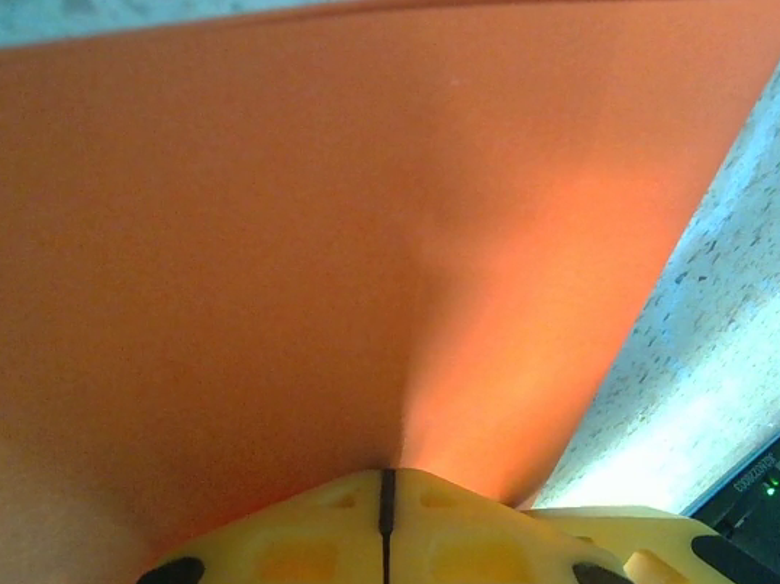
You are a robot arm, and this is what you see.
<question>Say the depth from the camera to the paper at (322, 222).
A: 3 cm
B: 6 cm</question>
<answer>B</answer>
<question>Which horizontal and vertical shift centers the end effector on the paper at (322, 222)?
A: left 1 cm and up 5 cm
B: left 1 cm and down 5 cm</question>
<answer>A</answer>
